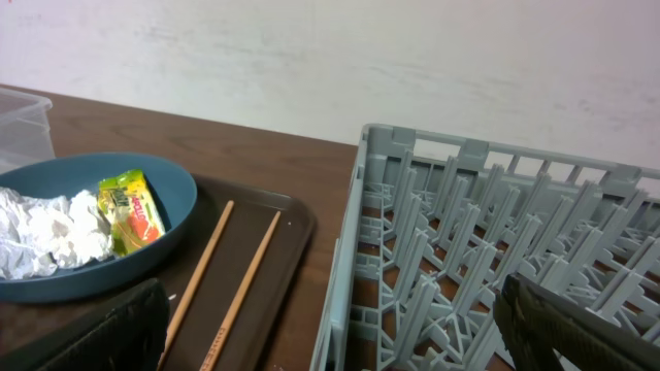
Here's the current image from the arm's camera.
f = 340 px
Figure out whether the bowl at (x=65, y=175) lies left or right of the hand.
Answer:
left
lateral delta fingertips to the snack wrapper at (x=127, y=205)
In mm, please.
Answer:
left 209
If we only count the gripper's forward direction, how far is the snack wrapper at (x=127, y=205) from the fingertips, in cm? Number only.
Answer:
23.2
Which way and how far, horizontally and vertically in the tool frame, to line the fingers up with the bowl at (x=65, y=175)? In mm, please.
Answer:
left 290, down 72
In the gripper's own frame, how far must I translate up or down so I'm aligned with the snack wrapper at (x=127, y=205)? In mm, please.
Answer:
down 93
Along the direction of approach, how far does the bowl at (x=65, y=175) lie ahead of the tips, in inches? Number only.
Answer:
10.3
